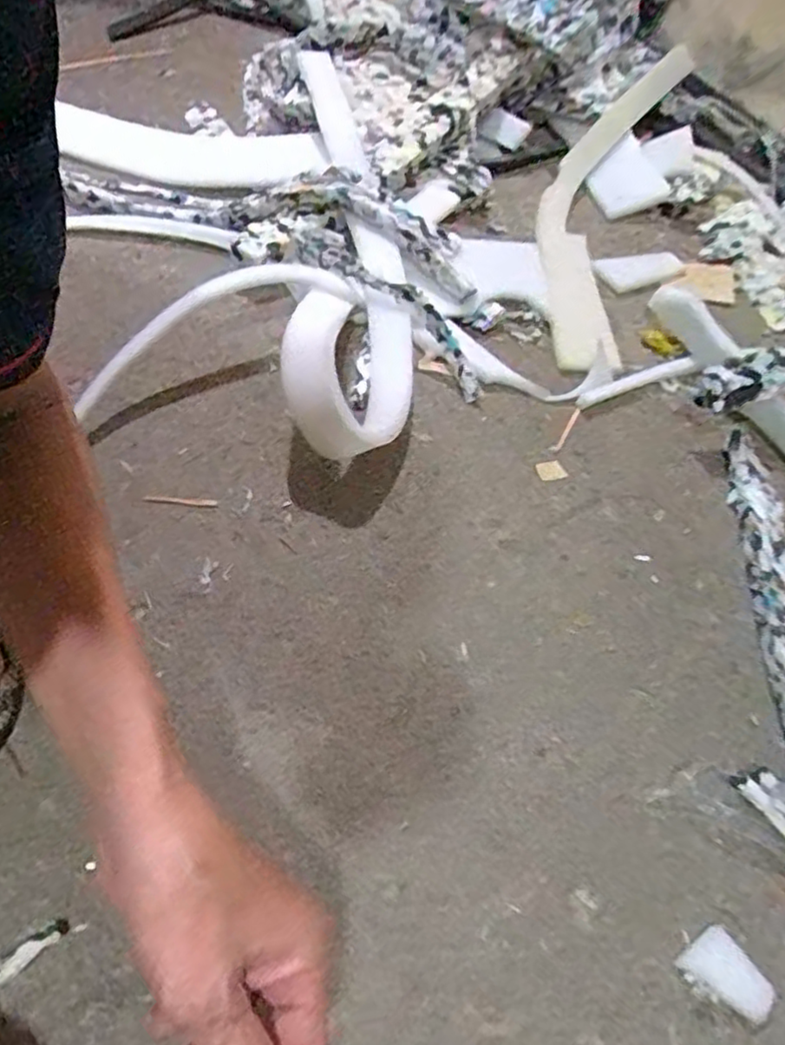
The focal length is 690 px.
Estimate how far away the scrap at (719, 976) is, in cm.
35.6
